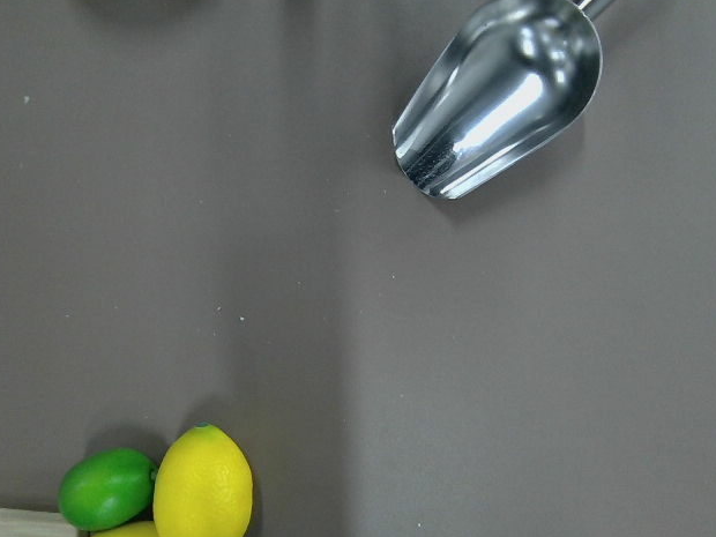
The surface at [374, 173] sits thirty-nine centimetres from the camera.
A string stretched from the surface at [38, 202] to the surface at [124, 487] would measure twenty-three centimetres.
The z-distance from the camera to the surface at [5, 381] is forty-two centimetres.
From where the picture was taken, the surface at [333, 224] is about forty centimetres away.
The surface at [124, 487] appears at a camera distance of thirty-seven centimetres.
